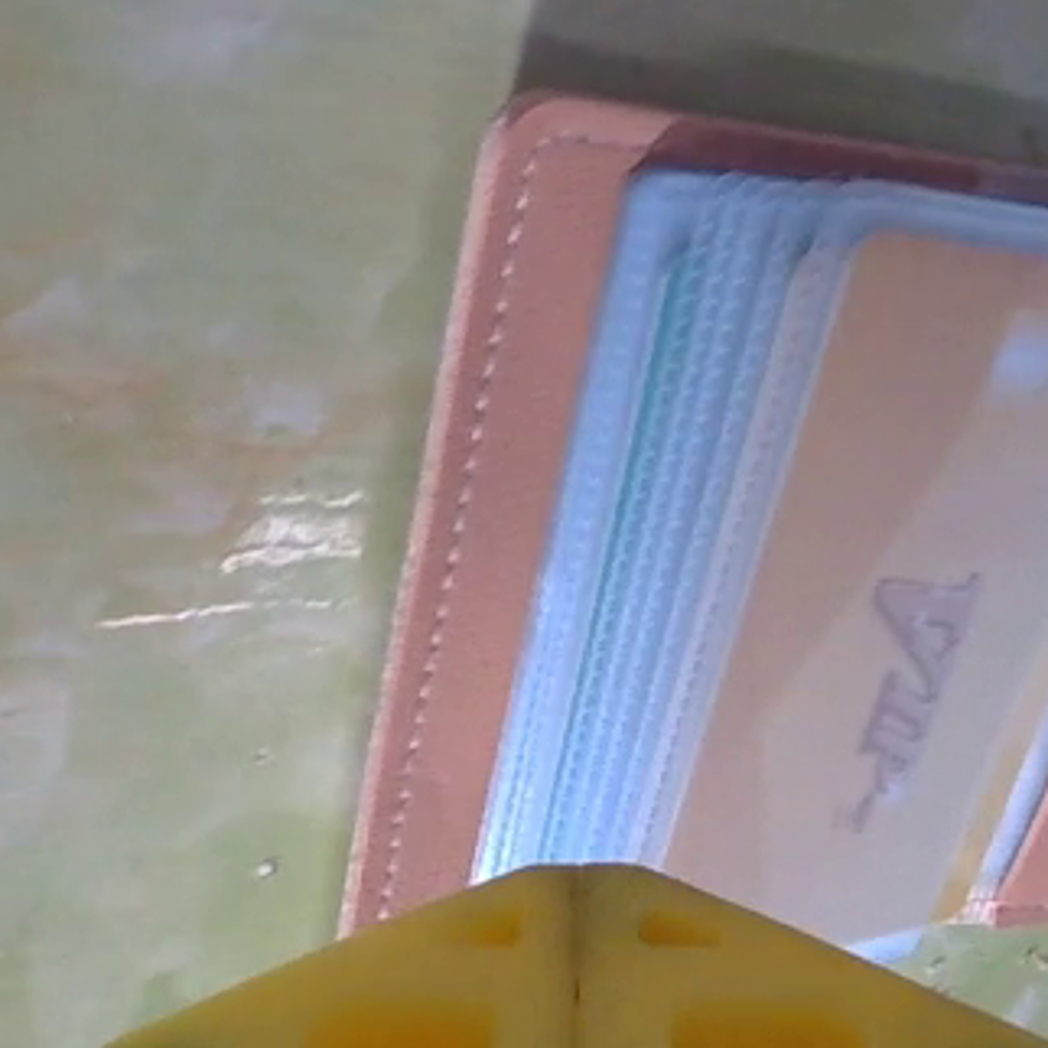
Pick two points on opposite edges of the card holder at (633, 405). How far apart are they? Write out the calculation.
Physical size ≈ 9.6 cm
Edges: (882, 946), (1013, 170)
Size in the image = √((1013 − 882)² + (946 − 170)²) = 787 px
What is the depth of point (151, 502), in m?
0.105
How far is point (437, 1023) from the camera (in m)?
0.072
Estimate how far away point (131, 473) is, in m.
0.103
